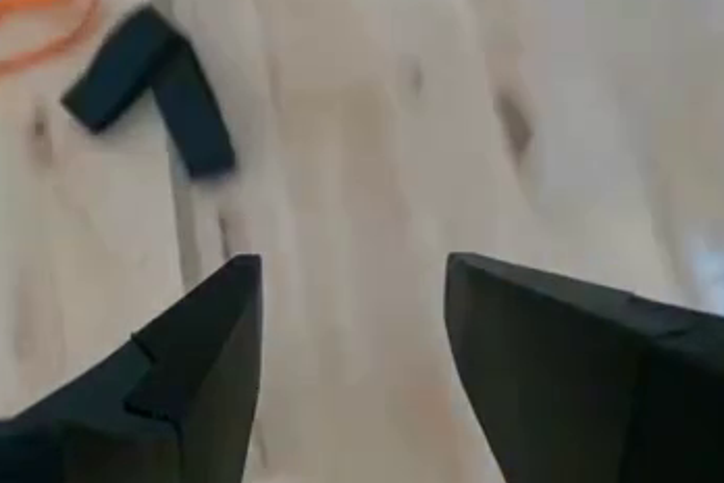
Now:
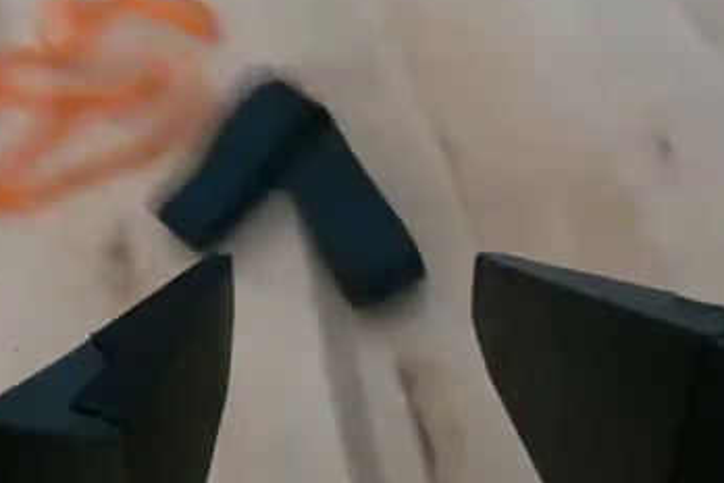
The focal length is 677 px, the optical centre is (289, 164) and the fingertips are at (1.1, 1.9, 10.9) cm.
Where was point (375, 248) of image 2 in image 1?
[207, 142]
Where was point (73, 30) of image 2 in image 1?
out of view
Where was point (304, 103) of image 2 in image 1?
[170, 32]
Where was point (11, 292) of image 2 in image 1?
out of view
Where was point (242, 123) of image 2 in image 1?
[124, 40]
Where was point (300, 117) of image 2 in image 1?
[167, 41]
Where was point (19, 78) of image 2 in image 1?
out of view
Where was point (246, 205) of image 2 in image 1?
[129, 100]
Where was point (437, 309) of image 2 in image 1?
[247, 180]
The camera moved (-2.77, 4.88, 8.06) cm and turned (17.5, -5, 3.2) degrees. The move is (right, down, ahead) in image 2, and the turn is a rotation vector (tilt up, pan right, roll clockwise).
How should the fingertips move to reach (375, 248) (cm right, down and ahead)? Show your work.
In image 1: (207, 142)
Lens distortion: small
Without the rotation = (207, 142) rotated by (-17.5, 5, -3.2) degrees = (270, 356)
Parallax in y = 356 - 248 = 108 px
Pixels from centre = 356 - 164 = 192 px
Depth = (focal length · move down - pixels from centre · move ahead) / parallax = (677 · 4.88 - 192 · 8.06) / 108 = (3303.76 - 1547.52) / 108 = 1756.24 / 108 = 16.3 cm
Right of the camera = (x - centre x) · depth / focal length = (375 - 289) · 16.3 / 677 = 2.1 cm
Down from the camera = (y - centre y) · depth / focal length = (248 - 164) · 16.3 / 677 = 2.0 cm
From the fingertips = (right, down, depth) - fingertips = (2.1, 2.0, 16.3) - (1.1, 1.9, 10.9) = (1.0, 0.1, 5.4) cm
Would the fingertips close on that exact spot? no
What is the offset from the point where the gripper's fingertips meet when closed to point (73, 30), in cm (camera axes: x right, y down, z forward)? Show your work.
In image 1: out of view, so can't triangulate
Estimated depth ≈ 24.3 cm
Right of the camera = (x - centre x) · depth / focal length = (73 - 289) · 24.3 / 677 = -7.8 cm
Down from the camera = (y - centre y) · depth / focal length = (30 - 164) · 24.3 / 677 = -4.8 cm
From the fingertips = (right, down, depth) - fingertips = (-7.8, -4.8, 24.3) - (1.1, 1.9, 10.9) = (-8.9, -6.7, 13.4) cm
Would the fingertips close on that exact spot? no
